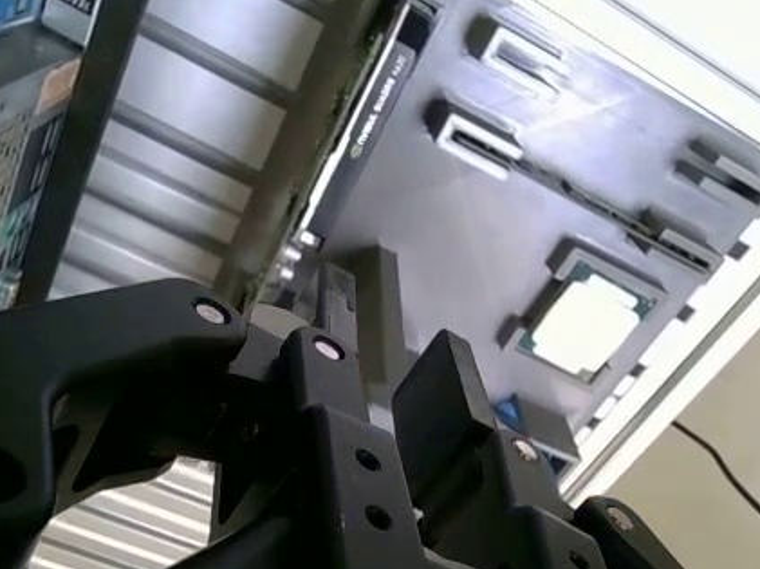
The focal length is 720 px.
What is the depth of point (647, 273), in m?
0.347
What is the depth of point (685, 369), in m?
0.388
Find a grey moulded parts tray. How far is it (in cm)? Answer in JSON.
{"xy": [457, 138], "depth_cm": 29.3}
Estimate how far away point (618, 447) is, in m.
0.415
